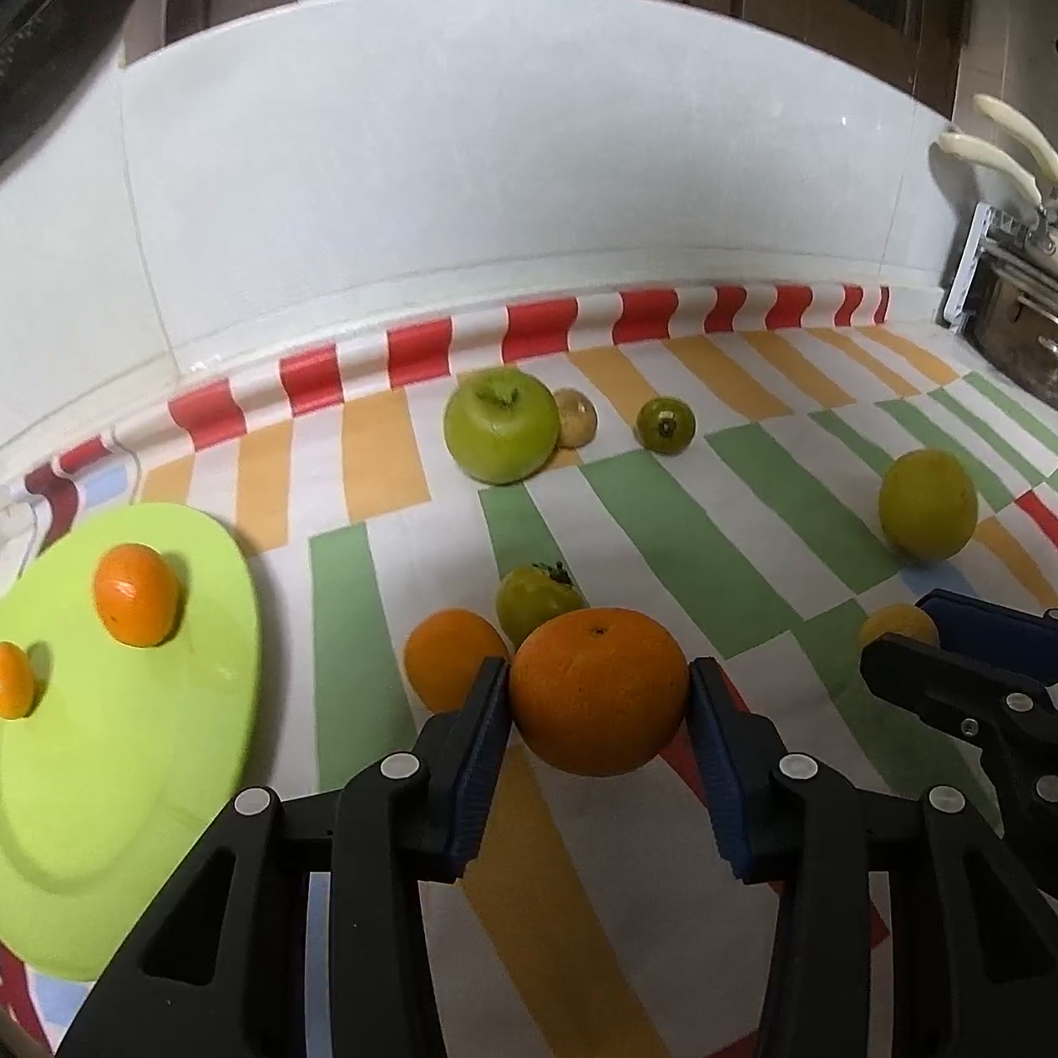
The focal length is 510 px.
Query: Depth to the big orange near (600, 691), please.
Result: approximately 101 mm
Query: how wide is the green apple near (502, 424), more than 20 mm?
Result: yes
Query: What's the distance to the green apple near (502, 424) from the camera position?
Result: approximately 196 mm
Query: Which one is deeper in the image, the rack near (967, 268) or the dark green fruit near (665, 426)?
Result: the rack
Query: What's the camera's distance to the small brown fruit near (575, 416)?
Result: approximately 231 mm
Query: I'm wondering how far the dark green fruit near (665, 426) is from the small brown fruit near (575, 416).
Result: approximately 42 mm
